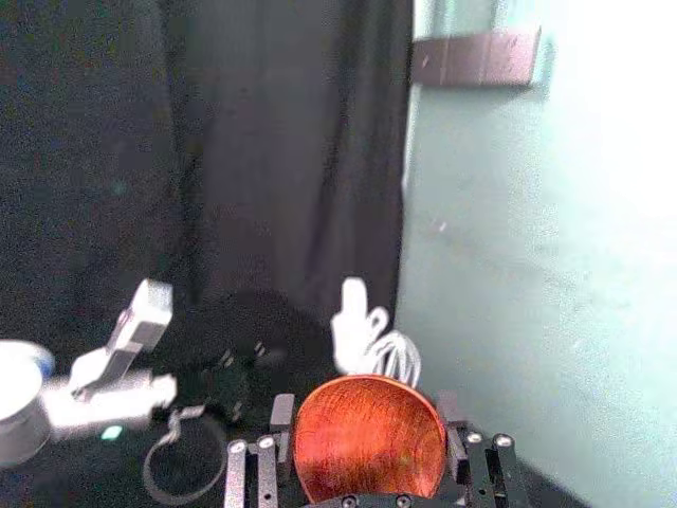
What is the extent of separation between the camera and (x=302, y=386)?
2.189ft

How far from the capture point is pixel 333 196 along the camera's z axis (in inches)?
37.16

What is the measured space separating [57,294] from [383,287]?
26.58 inches

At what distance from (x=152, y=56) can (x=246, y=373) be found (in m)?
0.545

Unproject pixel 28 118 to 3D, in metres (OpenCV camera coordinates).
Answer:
(-0.478, -0.212, 0.636)

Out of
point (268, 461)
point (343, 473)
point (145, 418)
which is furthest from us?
point (145, 418)

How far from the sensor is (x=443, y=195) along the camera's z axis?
894mm

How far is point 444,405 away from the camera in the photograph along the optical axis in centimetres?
14.5

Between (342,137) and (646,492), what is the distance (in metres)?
0.857

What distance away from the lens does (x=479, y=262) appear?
85.7cm

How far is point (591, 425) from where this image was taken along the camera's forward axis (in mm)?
742

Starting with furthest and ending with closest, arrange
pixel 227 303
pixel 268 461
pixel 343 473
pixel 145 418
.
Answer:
pixel 227 303 > pixel 145 418 > pixel 343 473 > pixel 268 461

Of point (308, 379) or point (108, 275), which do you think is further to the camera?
point (108, 275)

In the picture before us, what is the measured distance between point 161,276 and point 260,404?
45.5 centimetres

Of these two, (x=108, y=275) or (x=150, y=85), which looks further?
(x=108, y=275)

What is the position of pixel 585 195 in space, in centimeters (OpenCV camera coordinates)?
(41.1, -9.9, 68.6)

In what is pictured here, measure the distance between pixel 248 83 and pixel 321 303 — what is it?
0.522 m

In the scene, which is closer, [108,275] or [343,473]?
[343,473]

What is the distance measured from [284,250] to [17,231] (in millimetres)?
483

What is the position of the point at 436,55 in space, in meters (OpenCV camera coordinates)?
(0.197, -0.399, 0.828)

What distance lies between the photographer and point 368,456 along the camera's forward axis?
0.499 ft

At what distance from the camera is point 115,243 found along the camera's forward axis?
29.79 inches

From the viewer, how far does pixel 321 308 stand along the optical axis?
1.032 m
